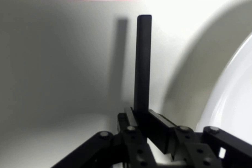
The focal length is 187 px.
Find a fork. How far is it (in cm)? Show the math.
Location: (142, 63)
Edge pixels: (140, 111), (145, 15)
Span in the image = sqrt((145 - 140)^2 + (111 - 15)^2) = 96 px
Real span: about 7.4 cm
Distance from the camera = focal length * real span / span in the image = 187 * 7.4 / 96 = 14.4 cm
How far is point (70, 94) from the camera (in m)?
0.173
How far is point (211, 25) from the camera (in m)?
0.161
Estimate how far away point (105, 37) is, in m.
0.157
